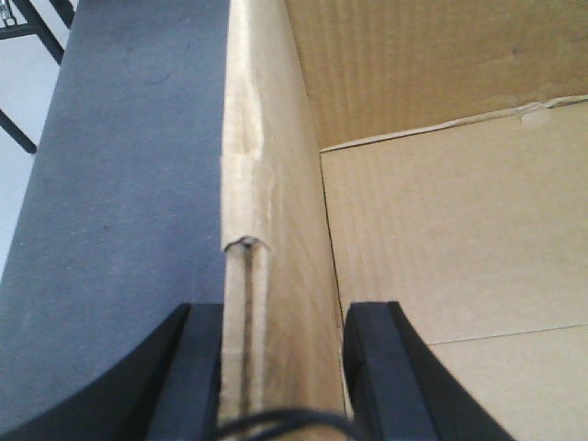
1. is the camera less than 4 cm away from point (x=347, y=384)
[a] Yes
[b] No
[b] No
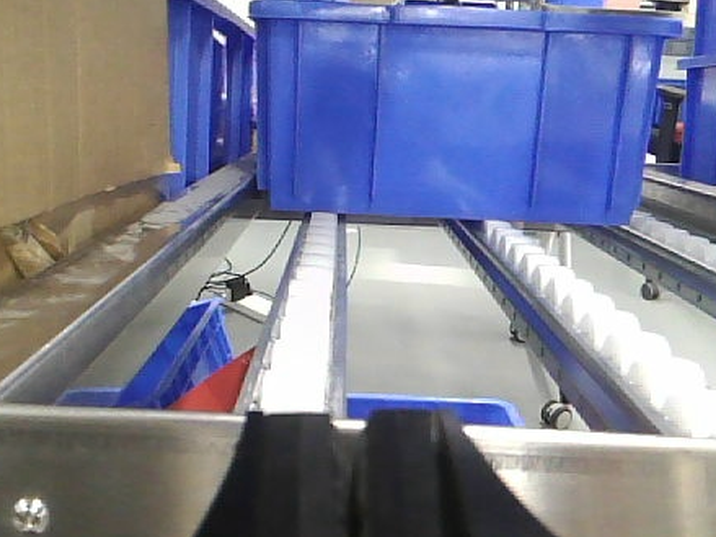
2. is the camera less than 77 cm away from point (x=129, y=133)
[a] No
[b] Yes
[b] Yes
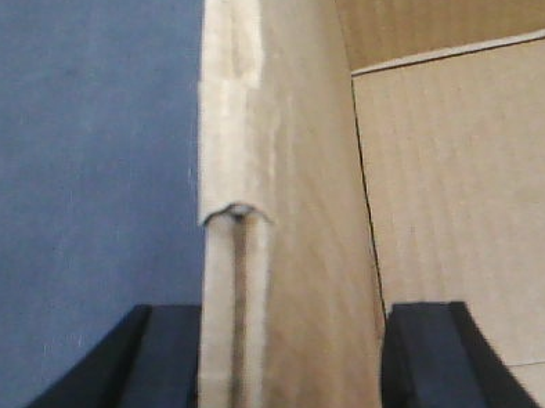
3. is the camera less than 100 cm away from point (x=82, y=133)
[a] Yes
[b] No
[a] Yes
